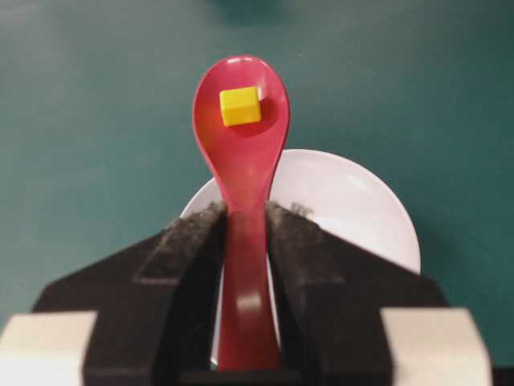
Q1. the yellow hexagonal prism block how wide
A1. About 1.3 cm.

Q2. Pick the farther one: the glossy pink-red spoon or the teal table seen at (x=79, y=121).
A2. The teal table.

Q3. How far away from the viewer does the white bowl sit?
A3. About 34.9 cm.

